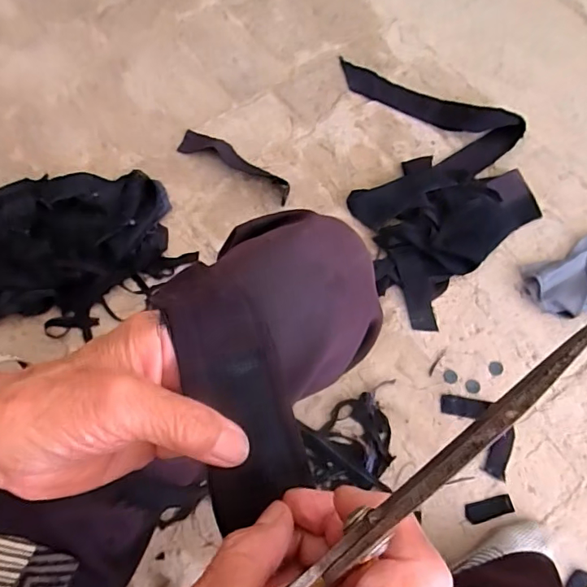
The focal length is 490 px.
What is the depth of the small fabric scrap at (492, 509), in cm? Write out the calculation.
Opposite edges: (464, 516), (512, 503)
Real size ~ 7.1 cm
Size in pixels = sqrt((512 - 464)**2 + (516 - 503)**2) = 50 px
Distance = focal length * real size / size in pixels = 490 * 7.1 / 50 = 69.6 cm
